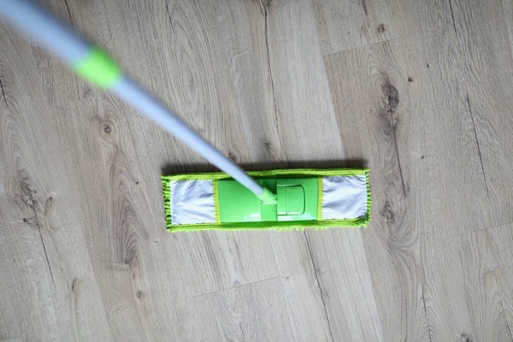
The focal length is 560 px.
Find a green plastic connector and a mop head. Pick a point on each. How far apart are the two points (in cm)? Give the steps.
Green plastic connector: at (275, 205), depth ≈ 103.6 cm
Mop head: at (256, 215), depth ≈ 103.7 cm
Difference across the image ≈ 3.9 cm
Depth difference = 103.7 − 103.6 = 0.1 cm
Distance = √(difference across the image² + depth difference²) = √(3.9² + 0.1²) = 3.9 cm
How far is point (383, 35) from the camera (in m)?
1.076
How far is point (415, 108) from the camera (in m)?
1.077
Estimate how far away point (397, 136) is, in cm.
107.5
